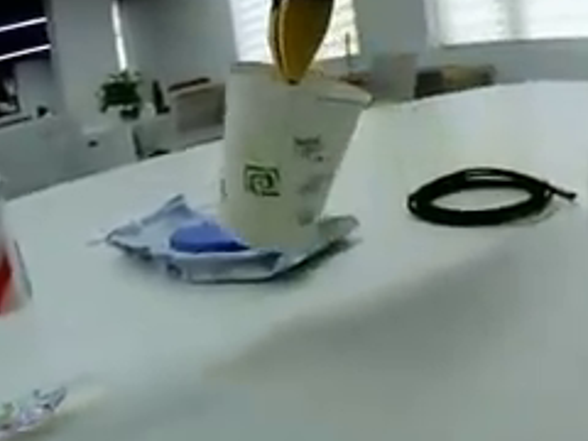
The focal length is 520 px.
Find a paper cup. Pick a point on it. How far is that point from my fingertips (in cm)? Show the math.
Where the fingertips would meet: at (324, 426), depth ~ 12.4 cm
Paper cup: at (285, 131), depth ~ 22.9 cm
Ahead = object depth - fingertip depth = 22.9 - 12.4 = 10.5 cm
Right of the fingertips ~ -1.9 cm
Down from the fingertips ~ -9.2 cm
Total distance = sqrt(ahead**2 + right**2 + down**2) = sqrt(10.5**2 + (-1.9)**2 + (-9.2)**2) = 14.1 cm
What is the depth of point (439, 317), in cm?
28.4
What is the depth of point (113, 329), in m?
0.319
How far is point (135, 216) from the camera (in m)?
0.610
